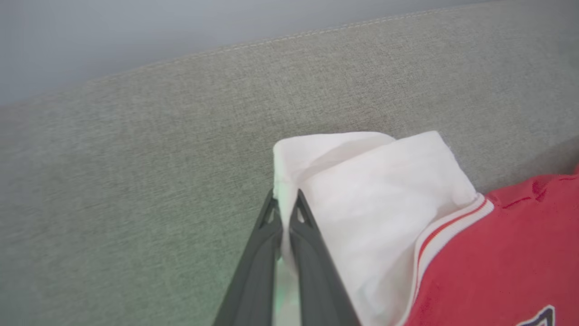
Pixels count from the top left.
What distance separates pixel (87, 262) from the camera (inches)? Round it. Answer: 5 inches.
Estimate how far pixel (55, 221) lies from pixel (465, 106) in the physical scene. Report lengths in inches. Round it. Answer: 12 inches.
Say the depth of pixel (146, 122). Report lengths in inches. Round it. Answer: 6 inches.
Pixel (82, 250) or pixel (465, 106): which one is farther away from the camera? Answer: Pixel (465, 106).
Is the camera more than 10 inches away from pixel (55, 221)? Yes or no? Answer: No.
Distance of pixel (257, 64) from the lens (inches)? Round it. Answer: 6 inches.
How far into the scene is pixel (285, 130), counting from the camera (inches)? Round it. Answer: 6 inches.
